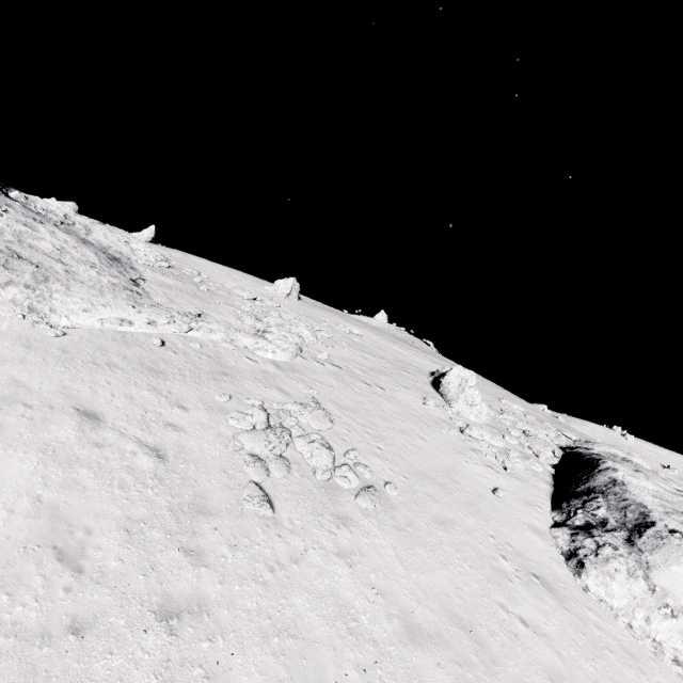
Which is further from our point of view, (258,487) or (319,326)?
(319,326)

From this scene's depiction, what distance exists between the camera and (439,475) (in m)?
14.2

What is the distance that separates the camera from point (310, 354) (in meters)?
21.4

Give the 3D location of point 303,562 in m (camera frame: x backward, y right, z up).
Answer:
(-8.32, -0.92, -5.40)

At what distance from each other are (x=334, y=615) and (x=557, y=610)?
745 centimetres

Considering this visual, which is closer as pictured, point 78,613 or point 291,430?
point 78,613

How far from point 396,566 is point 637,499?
11310 mm

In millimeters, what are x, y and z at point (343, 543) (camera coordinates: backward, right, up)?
(-9281, 44, -5496)

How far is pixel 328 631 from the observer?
23.6ft

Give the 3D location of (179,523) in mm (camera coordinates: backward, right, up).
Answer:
(-7957, -3767, -4240)

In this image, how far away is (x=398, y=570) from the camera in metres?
9.23

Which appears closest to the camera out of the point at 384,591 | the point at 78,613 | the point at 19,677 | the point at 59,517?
the point at 19,677

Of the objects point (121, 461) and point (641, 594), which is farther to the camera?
point (641, 594)

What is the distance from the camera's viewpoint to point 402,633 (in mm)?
7793

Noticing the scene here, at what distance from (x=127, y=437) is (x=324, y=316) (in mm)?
26952

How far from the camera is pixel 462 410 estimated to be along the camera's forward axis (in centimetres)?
2162

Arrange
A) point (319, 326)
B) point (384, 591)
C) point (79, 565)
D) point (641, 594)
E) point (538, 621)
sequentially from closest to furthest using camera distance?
point (79, 565) → point (384, 591) → point (538, 621) → point (641, 594) → point (319, 326)

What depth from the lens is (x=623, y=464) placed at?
17453 millimetres

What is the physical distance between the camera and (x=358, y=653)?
7047mm

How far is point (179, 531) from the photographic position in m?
7.78

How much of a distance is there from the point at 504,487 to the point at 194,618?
1359 cm

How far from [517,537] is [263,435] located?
9980 mm

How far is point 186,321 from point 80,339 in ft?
17.7
